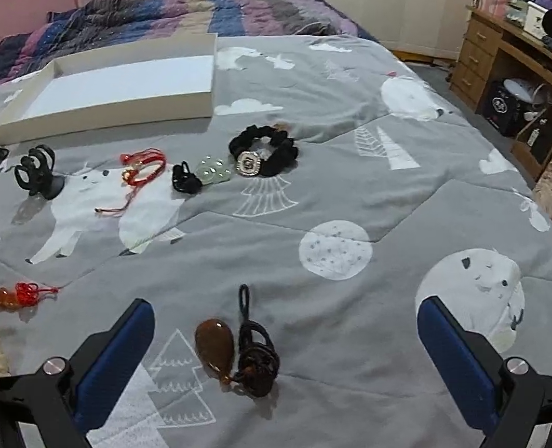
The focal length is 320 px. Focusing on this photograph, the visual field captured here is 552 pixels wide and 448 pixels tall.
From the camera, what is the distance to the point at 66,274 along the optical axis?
0.705 ft

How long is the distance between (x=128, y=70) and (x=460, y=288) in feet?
1.796

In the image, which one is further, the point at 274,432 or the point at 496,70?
the point at 496,70

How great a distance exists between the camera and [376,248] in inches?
9.61

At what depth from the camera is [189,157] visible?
0.308 m

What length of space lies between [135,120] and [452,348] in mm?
375

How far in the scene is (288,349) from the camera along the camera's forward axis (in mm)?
192

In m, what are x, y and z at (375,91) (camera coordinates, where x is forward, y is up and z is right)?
(0.414, 0.190, 0.142)

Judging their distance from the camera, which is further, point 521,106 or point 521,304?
point 521,106

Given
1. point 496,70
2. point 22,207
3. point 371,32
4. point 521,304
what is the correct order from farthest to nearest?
1. point 371,32
2. point 496,70
3. point 22,207
4. point 521,304

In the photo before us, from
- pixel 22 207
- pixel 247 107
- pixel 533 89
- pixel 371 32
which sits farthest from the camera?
pixel 371 32

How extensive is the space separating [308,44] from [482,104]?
2.058 meters

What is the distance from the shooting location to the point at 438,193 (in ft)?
0.942

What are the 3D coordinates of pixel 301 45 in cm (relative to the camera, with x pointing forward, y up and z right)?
(52.1, 32.6, 4.6)

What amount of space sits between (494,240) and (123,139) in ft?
1.314

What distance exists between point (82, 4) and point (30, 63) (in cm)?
171.2

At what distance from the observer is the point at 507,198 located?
283 mm

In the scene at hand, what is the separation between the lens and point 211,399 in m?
0.168

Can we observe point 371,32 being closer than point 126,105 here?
No

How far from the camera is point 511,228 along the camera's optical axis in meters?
0.257

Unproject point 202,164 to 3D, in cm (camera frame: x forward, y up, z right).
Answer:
(30.1, 5.8, -7.2)

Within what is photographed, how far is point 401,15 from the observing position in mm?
2159

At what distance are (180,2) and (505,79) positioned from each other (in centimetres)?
232.9
